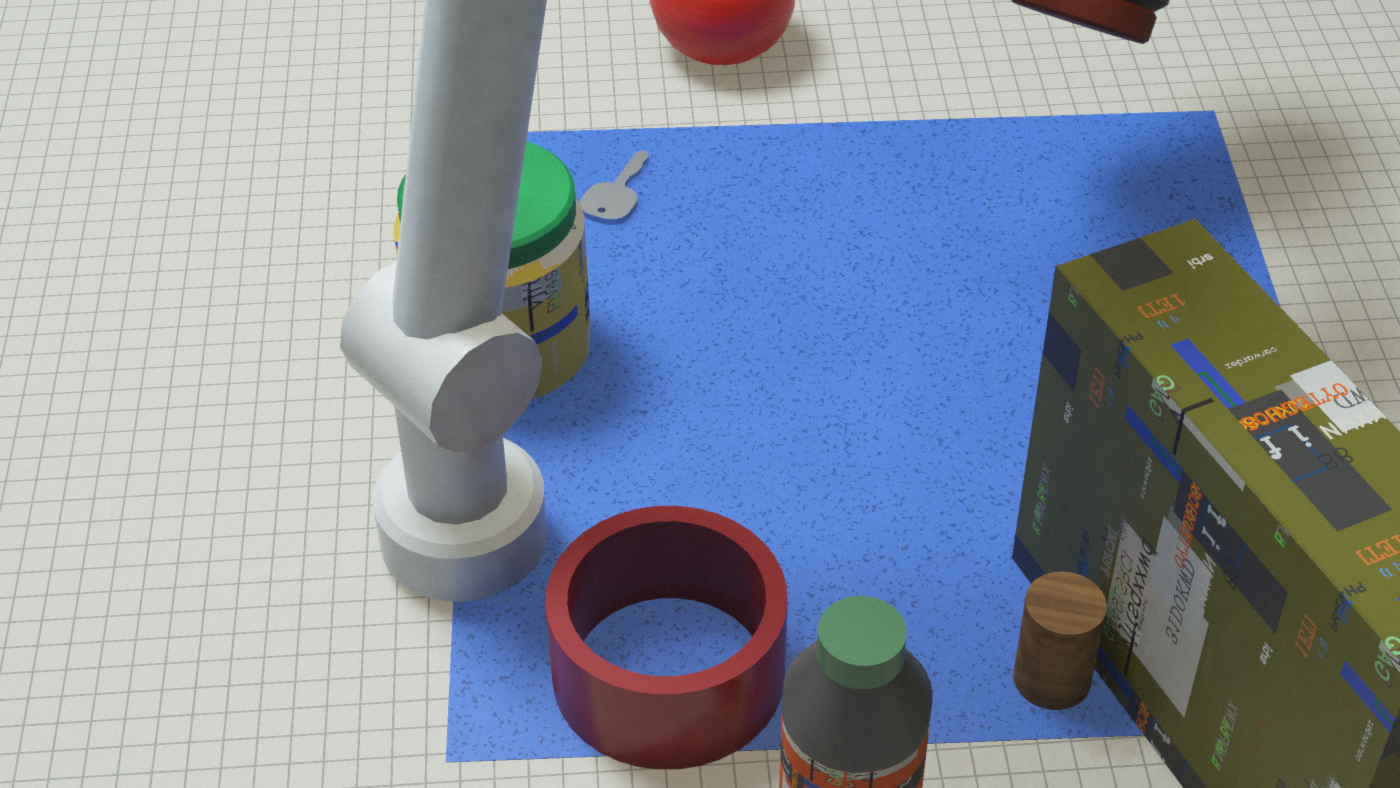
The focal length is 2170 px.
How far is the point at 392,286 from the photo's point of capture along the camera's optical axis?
81.8 centimetres

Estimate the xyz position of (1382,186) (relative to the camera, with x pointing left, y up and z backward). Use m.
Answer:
(-0.336, 0.102, -1.067)

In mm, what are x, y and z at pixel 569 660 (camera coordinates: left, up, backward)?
(49, -99, -808)

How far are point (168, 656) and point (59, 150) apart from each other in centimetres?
33.9

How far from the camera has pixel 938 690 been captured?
33.61 inches

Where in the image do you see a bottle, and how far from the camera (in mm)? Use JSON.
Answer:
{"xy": [856, 703], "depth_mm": 734}

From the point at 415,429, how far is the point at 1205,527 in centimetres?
29.9

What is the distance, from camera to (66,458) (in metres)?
0.944

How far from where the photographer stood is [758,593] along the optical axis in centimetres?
84.6

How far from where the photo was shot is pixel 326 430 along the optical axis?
955mm

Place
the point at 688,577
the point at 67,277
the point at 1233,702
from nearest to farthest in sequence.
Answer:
1. the point at 1233,702
2. the point at 688,577
3. the point at 67,277

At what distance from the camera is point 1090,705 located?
848mm

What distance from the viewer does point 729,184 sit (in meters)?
1.071

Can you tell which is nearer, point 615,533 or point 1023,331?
point 615,533

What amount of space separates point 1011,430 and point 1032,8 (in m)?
0.197

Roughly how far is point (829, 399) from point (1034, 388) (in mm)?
92

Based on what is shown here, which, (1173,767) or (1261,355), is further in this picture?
(1173,767)

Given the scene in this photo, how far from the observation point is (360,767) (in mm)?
830
